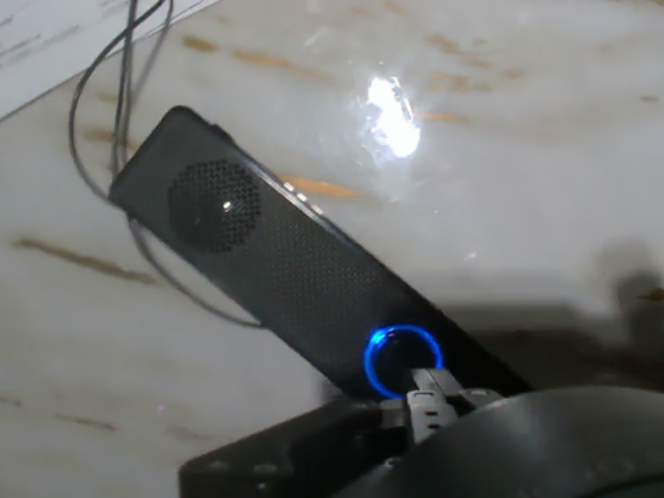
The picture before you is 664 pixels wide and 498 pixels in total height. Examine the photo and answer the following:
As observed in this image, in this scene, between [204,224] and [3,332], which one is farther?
[3,332]

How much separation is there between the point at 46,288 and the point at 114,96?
4.63 inches

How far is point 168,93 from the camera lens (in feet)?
1.147

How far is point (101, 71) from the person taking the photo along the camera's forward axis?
1.155ft

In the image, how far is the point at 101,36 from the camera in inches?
13.81

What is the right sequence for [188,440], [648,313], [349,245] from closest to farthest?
[349,245], [648,313], [188,440]

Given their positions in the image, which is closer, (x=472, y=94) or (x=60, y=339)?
(x=472, y=94)

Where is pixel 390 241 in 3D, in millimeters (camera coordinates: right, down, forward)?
(32, -4, 343)

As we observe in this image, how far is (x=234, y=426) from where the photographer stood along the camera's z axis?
35.7 centimetres

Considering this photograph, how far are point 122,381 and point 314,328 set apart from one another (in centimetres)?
14.2

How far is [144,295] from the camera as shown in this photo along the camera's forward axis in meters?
0.357

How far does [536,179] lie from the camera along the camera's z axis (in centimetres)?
33.5

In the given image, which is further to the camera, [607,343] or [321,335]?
[607,343]

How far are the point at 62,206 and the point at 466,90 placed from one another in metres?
0.235

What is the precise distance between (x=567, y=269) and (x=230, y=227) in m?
0.181

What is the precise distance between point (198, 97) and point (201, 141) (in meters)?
0.075

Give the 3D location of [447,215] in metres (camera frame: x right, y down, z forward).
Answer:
(0.063, -0.018, 0.340)

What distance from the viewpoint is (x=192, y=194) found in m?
0.286

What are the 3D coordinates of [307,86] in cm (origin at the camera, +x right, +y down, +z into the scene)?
(-1.3, -8.9, 34.3)

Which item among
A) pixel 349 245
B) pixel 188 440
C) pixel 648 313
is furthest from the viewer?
pixel 188 440

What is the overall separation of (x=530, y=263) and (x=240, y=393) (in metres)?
0.176

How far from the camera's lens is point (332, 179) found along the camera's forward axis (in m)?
0.344

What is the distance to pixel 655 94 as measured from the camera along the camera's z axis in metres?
0.328
